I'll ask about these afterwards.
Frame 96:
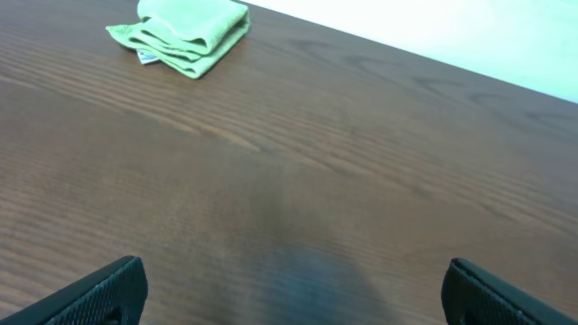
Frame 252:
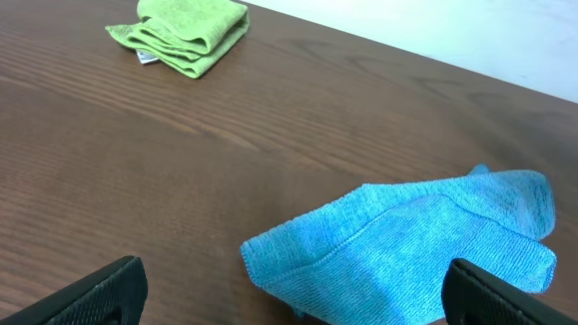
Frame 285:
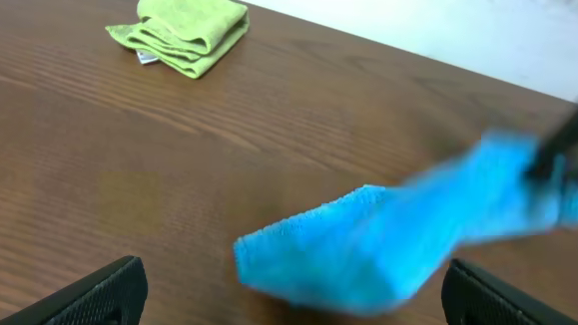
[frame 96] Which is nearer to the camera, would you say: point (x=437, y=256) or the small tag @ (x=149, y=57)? Point (x=437, y=256) is closer.
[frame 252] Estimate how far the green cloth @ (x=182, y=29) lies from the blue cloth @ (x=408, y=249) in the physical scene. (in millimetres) Roughly 341 mm in a straight line.
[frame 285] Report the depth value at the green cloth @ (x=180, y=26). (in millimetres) Approximately 386 mm.
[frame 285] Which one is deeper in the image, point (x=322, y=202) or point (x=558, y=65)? Point (x=558, y=65), I'd say.
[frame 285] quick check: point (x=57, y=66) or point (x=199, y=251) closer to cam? Point (x=199, y=251) sits closer.
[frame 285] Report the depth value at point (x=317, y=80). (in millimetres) Roughly 434 mm.
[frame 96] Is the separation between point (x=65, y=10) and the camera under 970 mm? Yes
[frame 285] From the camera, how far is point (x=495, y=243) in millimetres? The depth is 306 mm.
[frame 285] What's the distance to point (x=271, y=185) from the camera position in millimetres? Somewhere near 292 mm.
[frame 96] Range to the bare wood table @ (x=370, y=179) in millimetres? 327 mm or so.
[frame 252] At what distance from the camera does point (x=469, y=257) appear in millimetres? Its depth is about 247 mm.
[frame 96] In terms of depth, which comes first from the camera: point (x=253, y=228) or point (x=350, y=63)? Point (x=253, y=228) is nearer.
